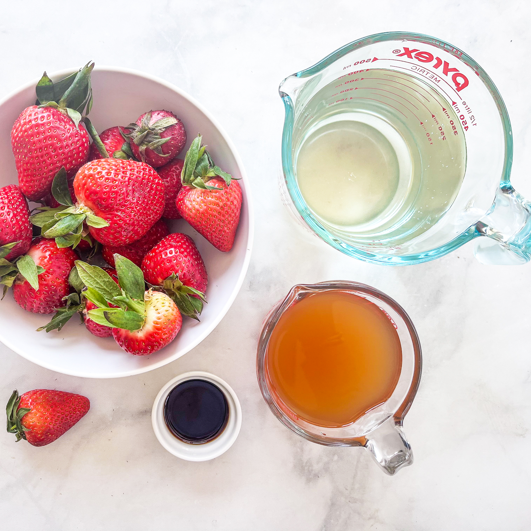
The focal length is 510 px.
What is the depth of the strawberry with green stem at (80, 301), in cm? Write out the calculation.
Edge pixels: (36, 330), (110, 330)
True span ≈ 4.1 cm
Apparent span = 110 - 36 = 74 px
Depth = focal length · true span / apparent span = 510 · 4.1 / 74 = 28.3 cm
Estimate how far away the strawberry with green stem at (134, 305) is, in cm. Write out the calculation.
Edge pixels: (76, 260), (164, 346)
True span ≈ 6.5 cm
Apparent span = √((164 - 76)² + (346 - 260)²) = 123 px
Depth = focal length · true span / apparent span = 510 · 6.5 / 123 = 27.0 cm
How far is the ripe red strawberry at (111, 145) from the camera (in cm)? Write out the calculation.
Edge pixels: (88, 156), (134, 156)
True span ≈ 2.7 cm
Apparent span = 134 - 88 = 46 px
Depth = focal length · true span / apparent span = 510 · 2.7 / 46 = 29.9 cm
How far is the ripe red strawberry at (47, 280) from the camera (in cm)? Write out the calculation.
Edge pixels: (55, 241), (25, 309)
True span ≈ 4.1 cm
Apparent span = √((55 - 25)² + (309 - 241)²) = 74 px
Depth = focal length · true span / apparent span = 510 · 4.1 / 74 = 28.3 cm
